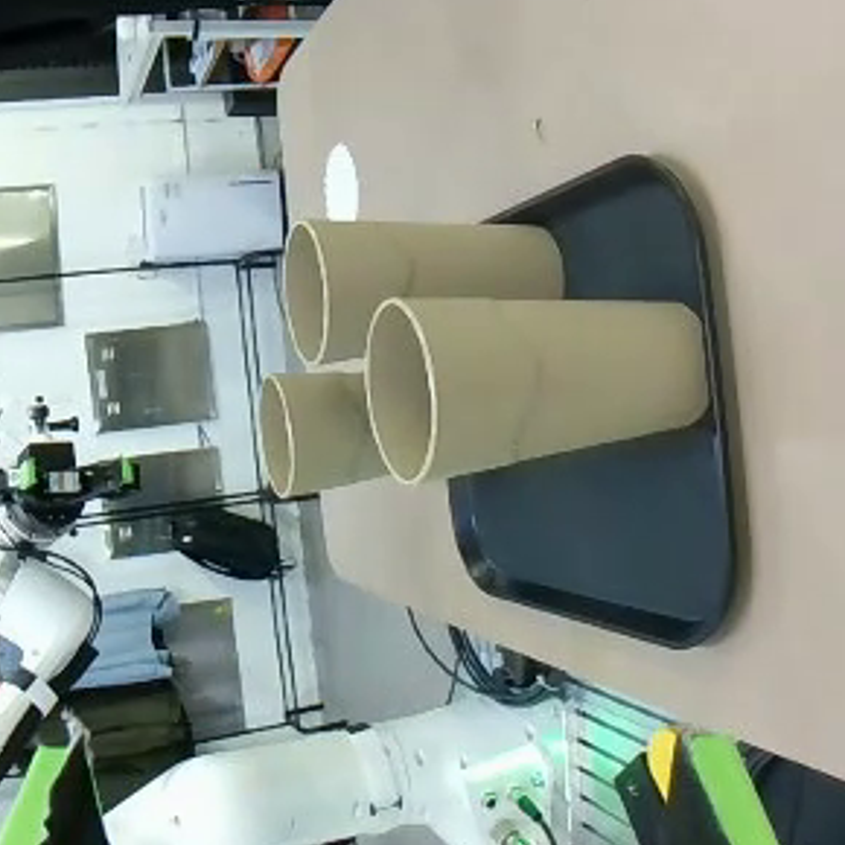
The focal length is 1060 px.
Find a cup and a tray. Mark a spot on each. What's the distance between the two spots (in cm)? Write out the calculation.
Cup: pixel (345, 269), depth: about 57.1 cm
Tray: pixel (610, 537), depth: about 62.4 cm
Offset across the image: about 21.8 cm
Depth offset = 62.4 - 57.1 = 5.3 cm
Straight-line distance = sqrt(offset across the image^2 + depth offset^2) = sqrt(21.8^2 + 5.3^2) = 22.4 cm
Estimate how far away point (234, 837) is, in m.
0.912
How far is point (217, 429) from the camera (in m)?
4.411
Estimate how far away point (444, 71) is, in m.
0.755
